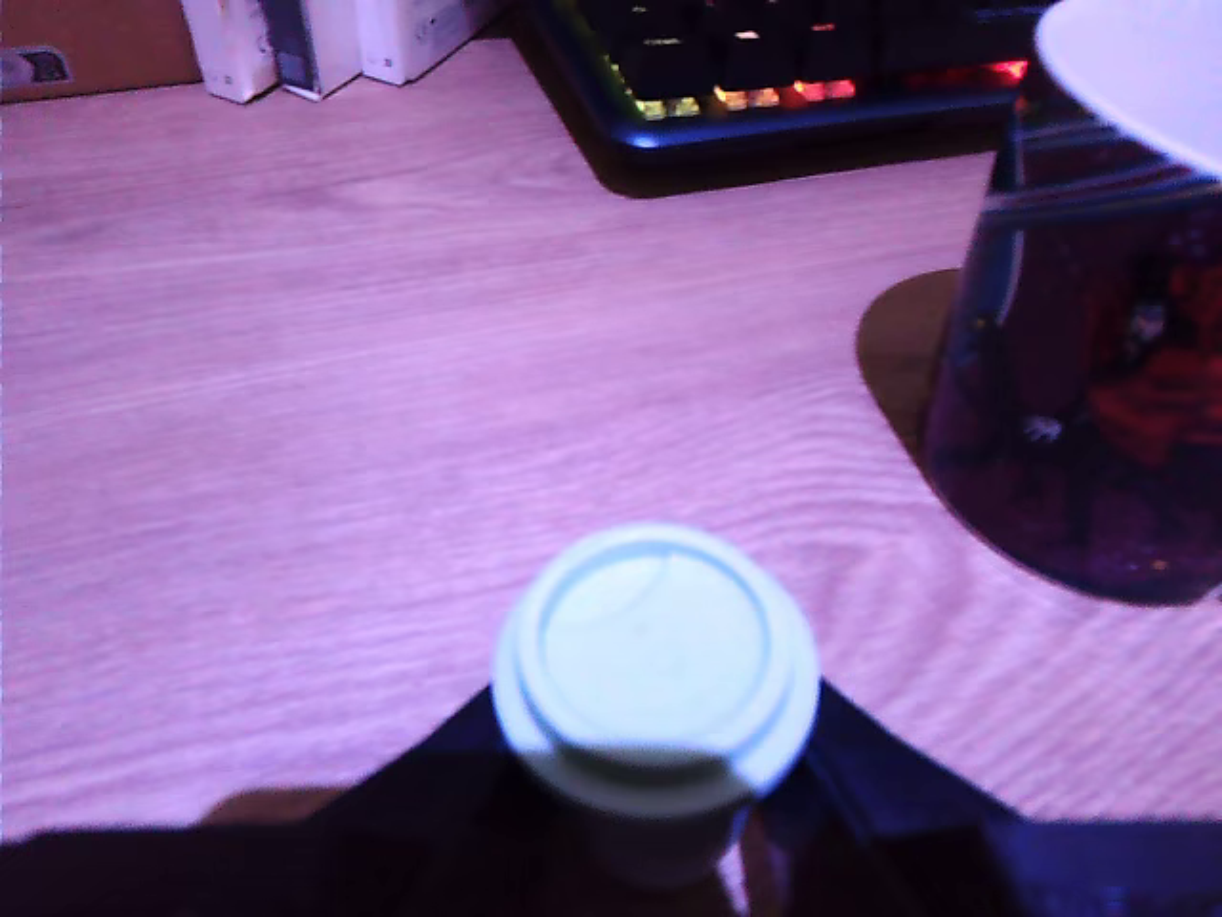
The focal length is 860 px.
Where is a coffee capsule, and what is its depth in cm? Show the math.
Pixel: (655, 660)
Endpoints: (526, 590), (772, 790)
Span in pixels = √((772 - 526)² + (790 - 590)²) = 317 px
Real span ≈ 3.3 cm
Distance from the camera = focal length · real span / span in pixels = 860 · 3.3 / 317 = 9.0 cm
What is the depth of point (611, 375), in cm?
19.1
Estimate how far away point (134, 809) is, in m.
0.121
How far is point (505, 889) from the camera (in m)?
0.091
